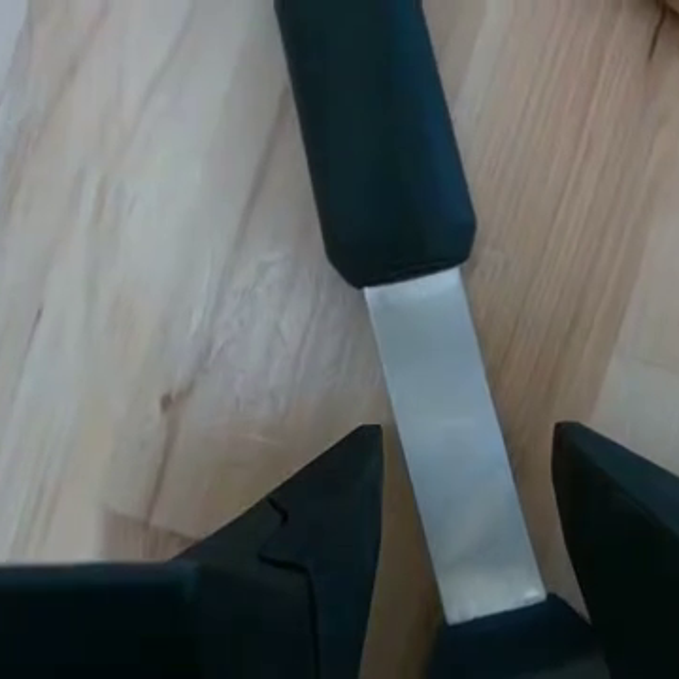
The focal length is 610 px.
Relative to the end effector, the spatula @ [412, 300] falls on the left.
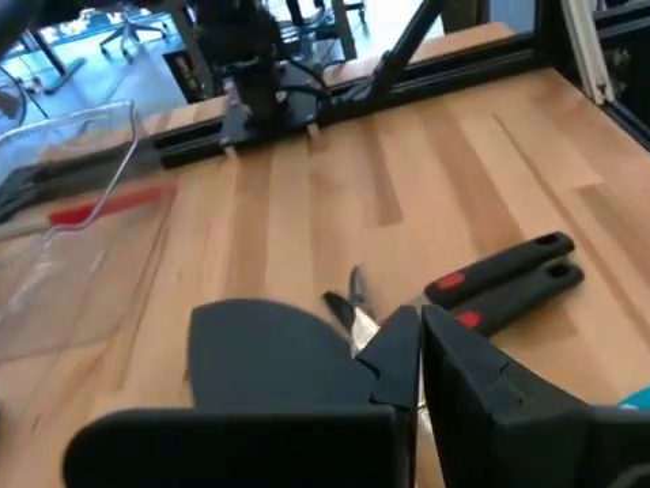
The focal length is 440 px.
Relative to the end effector, the black-handled tools @ [507, 277] falls on the right.
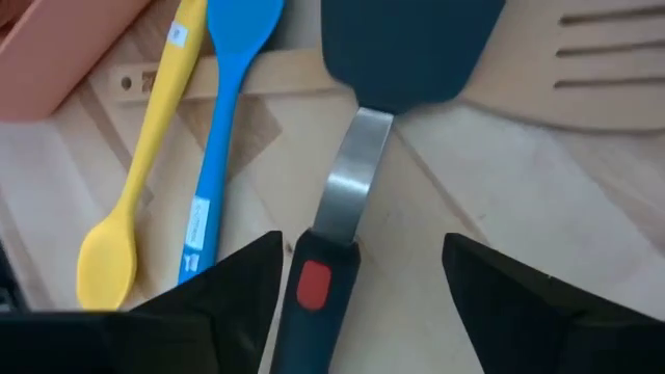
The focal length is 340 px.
Relative to the end effector, the wooden spatula @ [582, 72] falls on the right.
